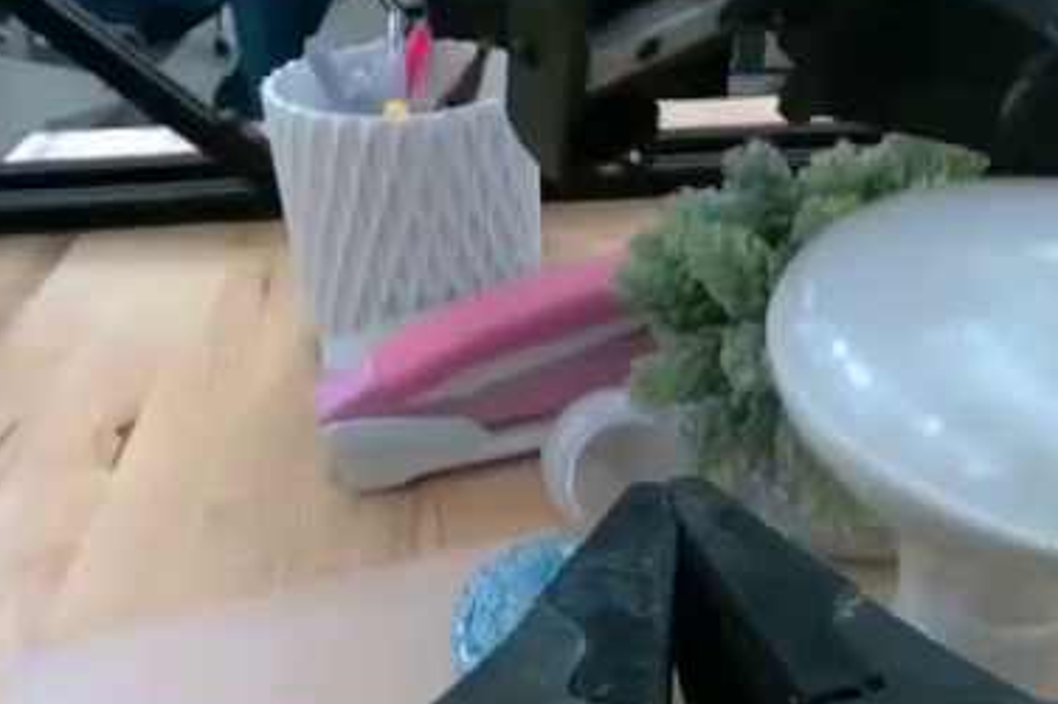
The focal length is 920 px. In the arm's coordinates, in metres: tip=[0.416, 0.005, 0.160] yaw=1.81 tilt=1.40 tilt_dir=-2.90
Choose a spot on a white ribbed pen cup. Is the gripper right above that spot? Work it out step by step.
White ribbed pen cup: pixel (400, 192)
Where the gripper would land: below the picture
Offset right in the picture ≈ -0.085 m
Offset up in the picture ≈ 0.268 m
Picture right, in the arm's axes = (cos(yaw), sin(yaw)) = (cos(1.81), sin(1.81)) = (-0.237, 0.972)
Picture up, in the arm's axes = (-sin(yaw), cos(yaw)) = (-0.972, -0.237)
Move = offset right × picture right + offset up × picture up = -0.085 × (-0.237, 0.972) + 0.268 × (-0.972, -0.237) = (-0.240, -0.146) m
Goal = tip + move = (0.416, 0.005) + (-0.240, -0.146) = (0.176, -0.141) m
Length of the move = √((-0.240)² + (-0.146)²) = 0.281 m
Lined up (within 0.02 m)? 0.281 ≥ 0.02, so no
